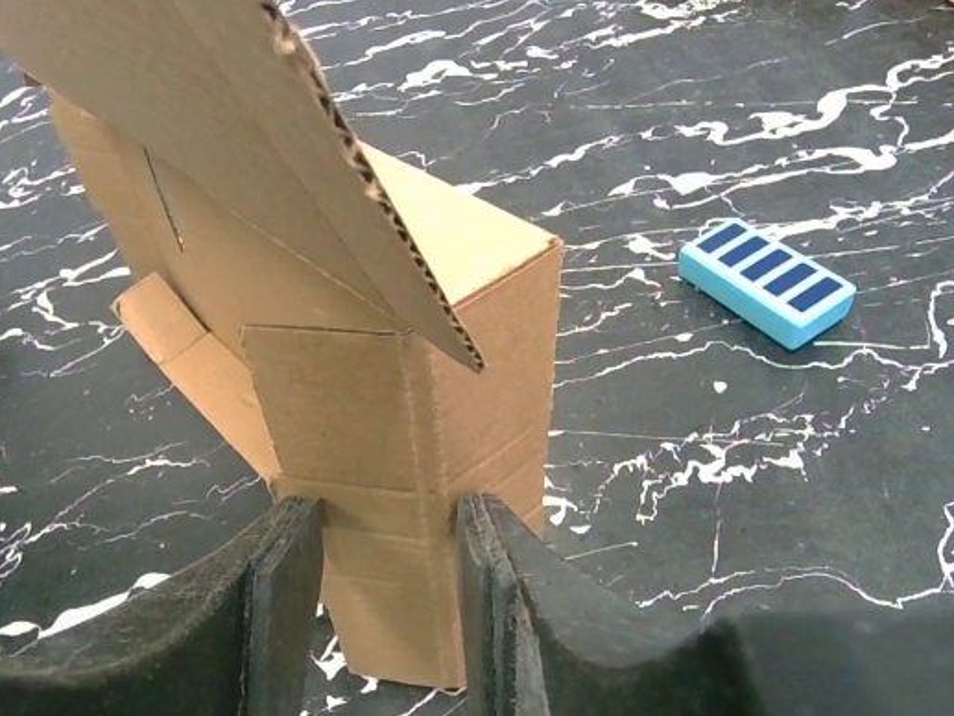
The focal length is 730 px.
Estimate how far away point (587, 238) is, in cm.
31.8
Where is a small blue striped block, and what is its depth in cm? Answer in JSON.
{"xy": [785, 294], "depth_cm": 25.7}
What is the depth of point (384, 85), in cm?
43.8
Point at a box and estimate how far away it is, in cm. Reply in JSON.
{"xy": [351, 312], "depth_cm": 11.6}
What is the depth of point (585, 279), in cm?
30.2
